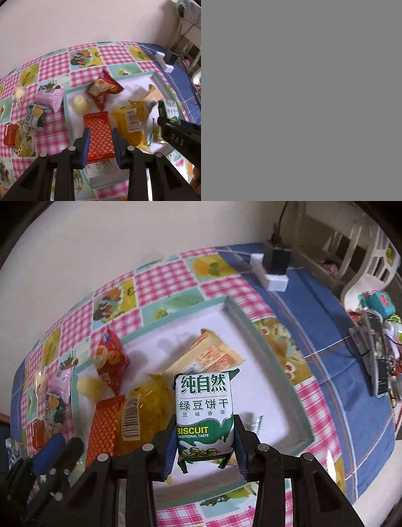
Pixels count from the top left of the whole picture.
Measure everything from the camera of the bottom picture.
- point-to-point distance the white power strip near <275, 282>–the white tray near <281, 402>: 0.220 m
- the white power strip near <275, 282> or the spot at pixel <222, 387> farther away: the white power strip near <275, 282>
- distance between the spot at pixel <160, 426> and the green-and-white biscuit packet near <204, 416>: 0.057 m
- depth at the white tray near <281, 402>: 0.174 m
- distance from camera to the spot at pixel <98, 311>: 0.272 m
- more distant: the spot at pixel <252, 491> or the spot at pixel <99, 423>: the spot at pixel <99, 423>
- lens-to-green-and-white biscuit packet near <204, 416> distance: 0.102 m
